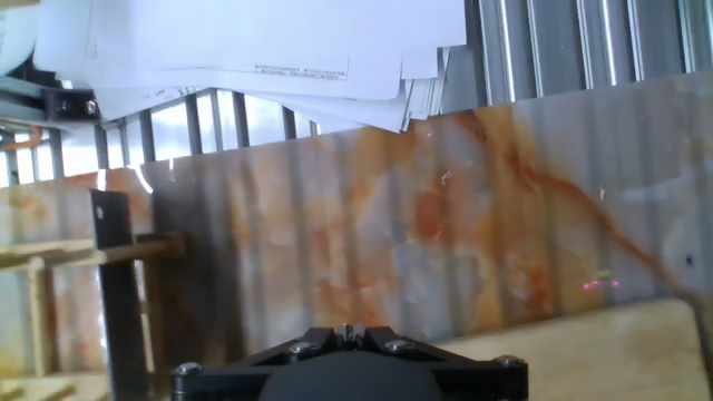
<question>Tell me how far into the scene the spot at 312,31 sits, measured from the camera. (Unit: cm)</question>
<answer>40.4 centimetres</answer>
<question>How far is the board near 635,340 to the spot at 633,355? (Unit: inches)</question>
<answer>0.5 inches</answer>
